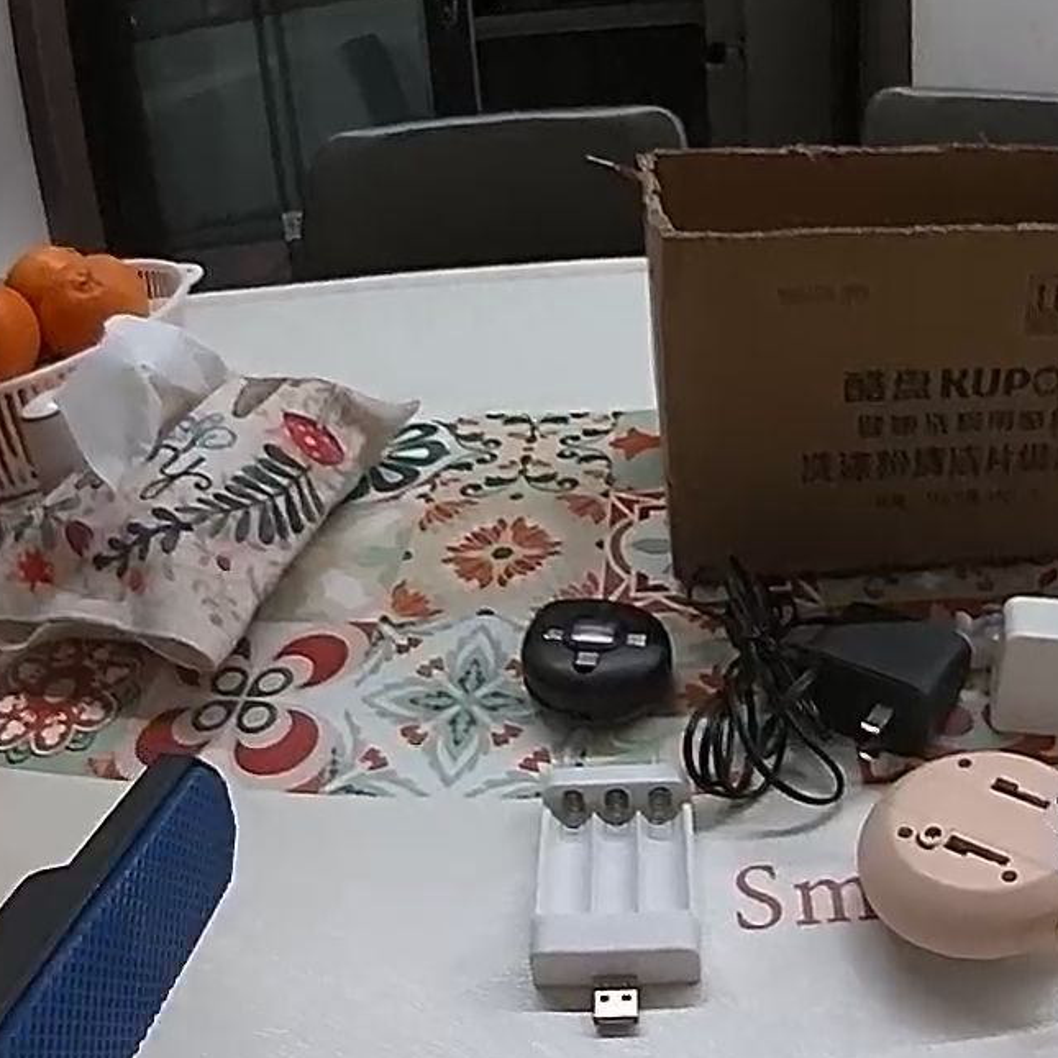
Prompt: A time-of-flight sensor at the camera times light round trips. Which gives the longer round trip: the floral tissue pouch or the pink round gadget?
Response: The floral tissue pouch.

Prompt: Is a rightward sweep from the image centre the one that risks meeting the floral tissue pouch?
Response: No.

Prompt: If someone said the pink round gadget is to the right of the floral tissue pouch in this photo, would they be right?
Response: Yes.

Prompt: Viewed in portrait after a clockwise quarter-turn, does the open cardboard box at <935, 363> lie toward the top or bottom?
Response: Bottom.

Prompt: Which is less likely to get stuck when fed through a small hole, the open cardboard box at <935, 363> or the round black case at <599, 658>?
Response: The round black case.

Prompt: Suppose a radar at the camera lens pinged once. Would the echo off the floral tissue pouch arrive after the echo off the pink round gadget?
Response: Yes.

